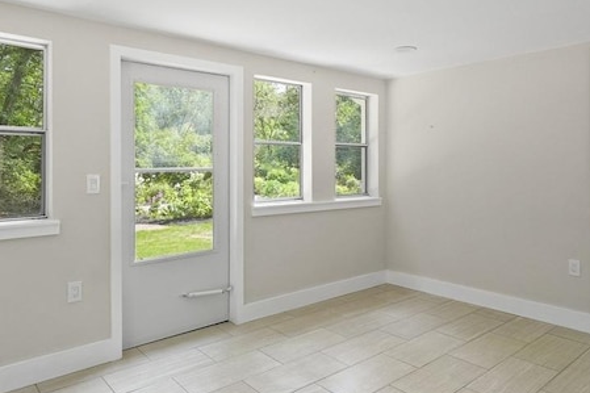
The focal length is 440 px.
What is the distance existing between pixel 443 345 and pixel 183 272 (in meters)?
2.07

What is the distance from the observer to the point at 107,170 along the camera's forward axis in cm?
306

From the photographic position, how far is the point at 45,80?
112 inches

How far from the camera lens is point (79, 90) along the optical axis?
2.91 m

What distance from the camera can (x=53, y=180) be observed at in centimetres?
285

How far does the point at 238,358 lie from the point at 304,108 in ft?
7.70

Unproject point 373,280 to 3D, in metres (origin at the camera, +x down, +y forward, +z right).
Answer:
(0.92, 4.85, 0.87)

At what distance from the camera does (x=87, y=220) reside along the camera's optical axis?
3.00 meters

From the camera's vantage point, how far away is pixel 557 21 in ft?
9.43

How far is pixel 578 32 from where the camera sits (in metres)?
3.09

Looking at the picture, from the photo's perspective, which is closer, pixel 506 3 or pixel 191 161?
pixel 506 3

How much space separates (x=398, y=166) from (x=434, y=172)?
463 millimetres

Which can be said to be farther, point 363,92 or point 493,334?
point 363,92

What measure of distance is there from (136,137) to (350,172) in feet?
7.73

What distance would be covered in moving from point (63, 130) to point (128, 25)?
0.85 metres

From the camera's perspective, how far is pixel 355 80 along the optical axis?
4573 millimetres

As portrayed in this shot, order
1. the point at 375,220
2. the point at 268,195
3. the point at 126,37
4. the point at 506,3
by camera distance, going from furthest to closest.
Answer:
the point at 375,220, the point at 268,195, the point at 126,37, the point at 506,3

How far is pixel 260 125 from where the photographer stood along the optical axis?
3989mm

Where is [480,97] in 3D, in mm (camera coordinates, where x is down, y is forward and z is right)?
(-934, 4028, 1754)

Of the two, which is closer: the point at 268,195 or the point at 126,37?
the point at 126,37

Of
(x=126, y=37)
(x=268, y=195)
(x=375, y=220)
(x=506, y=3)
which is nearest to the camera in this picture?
(x=506, y=3)

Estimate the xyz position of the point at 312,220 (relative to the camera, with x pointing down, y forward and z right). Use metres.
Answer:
(0.22, 4.28, 0.17)

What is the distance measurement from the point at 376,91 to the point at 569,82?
75.0 inches
